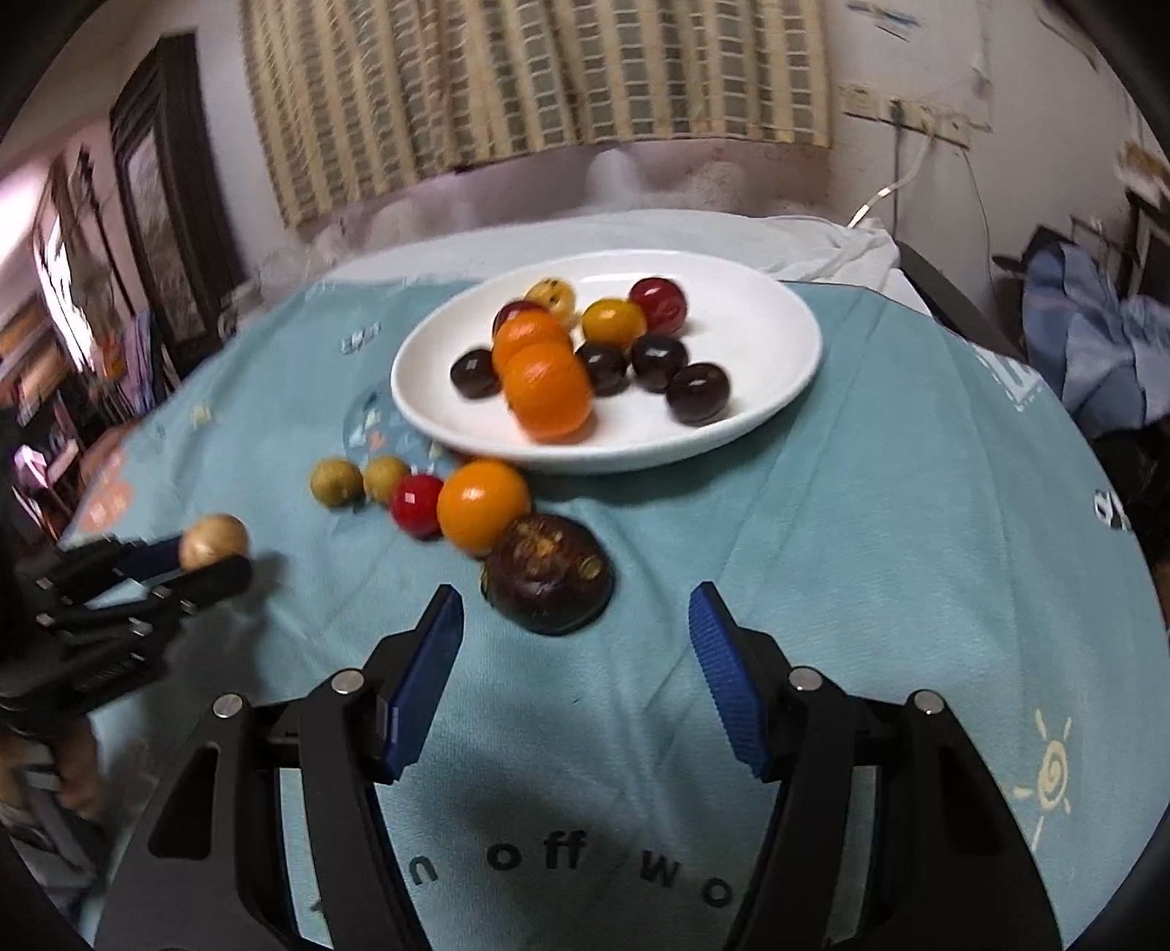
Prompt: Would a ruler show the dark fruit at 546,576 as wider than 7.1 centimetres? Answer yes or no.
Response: no

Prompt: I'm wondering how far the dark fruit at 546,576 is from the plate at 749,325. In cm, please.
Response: 21.7

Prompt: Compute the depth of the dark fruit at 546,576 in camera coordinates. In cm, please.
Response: 14.9

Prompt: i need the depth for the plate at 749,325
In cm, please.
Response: 26.8

